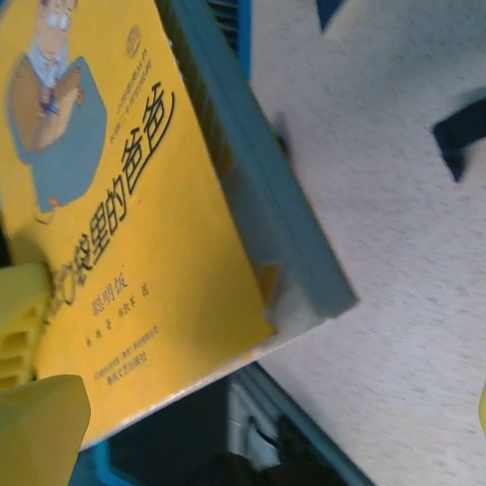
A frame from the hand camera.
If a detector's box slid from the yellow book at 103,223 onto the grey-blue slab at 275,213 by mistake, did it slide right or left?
right

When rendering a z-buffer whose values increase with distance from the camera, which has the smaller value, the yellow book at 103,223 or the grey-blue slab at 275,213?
the grey-blue slab

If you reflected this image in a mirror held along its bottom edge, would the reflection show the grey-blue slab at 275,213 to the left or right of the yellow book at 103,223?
right

